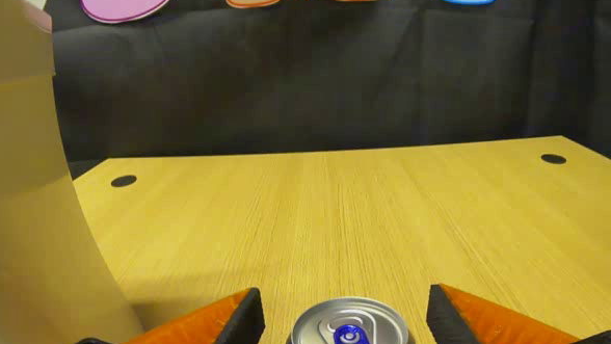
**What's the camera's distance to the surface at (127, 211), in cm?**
44.3 cm

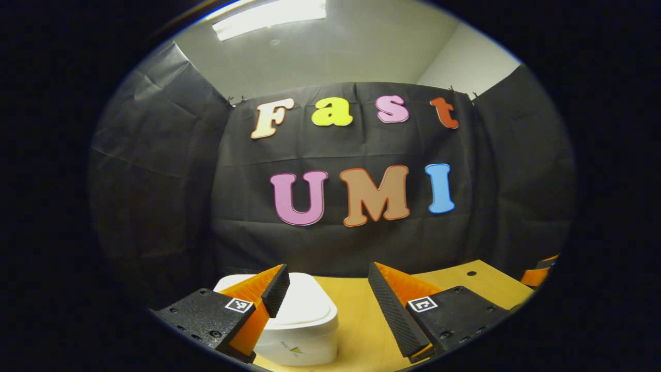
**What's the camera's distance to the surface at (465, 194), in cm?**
62.1 cm

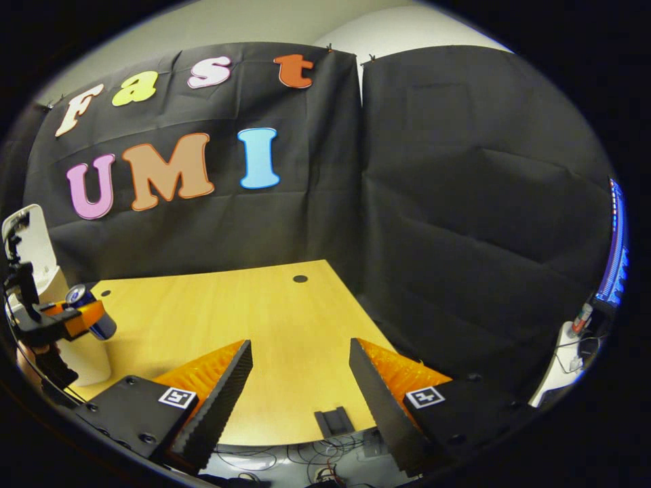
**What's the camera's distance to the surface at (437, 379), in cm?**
8.4 cm

